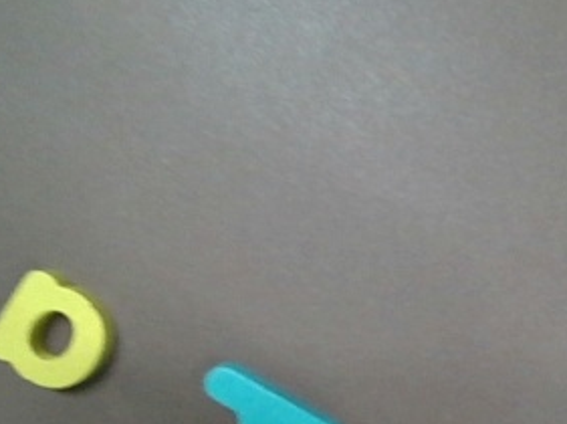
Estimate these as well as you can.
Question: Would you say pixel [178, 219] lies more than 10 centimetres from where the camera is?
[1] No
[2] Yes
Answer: 2

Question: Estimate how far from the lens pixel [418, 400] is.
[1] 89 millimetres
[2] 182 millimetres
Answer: 2

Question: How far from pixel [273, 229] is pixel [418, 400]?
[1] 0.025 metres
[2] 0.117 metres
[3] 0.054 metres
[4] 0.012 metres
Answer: 3

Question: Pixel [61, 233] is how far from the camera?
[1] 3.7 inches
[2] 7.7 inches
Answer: 2

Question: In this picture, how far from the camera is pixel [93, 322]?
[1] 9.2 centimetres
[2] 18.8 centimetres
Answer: 2

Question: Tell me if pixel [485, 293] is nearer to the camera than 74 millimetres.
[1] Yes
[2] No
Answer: 2

